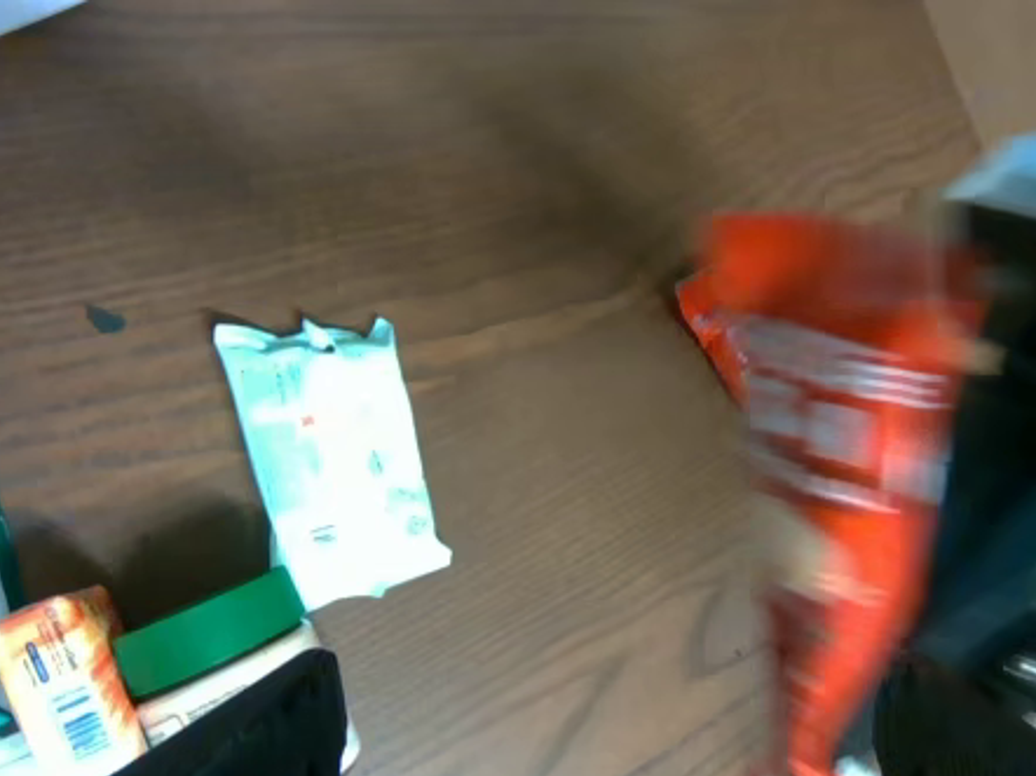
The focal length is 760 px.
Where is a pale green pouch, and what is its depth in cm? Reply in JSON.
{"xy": [315, 378], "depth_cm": 34.6}
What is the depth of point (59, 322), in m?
0.316
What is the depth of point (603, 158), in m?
0.496
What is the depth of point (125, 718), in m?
0.263
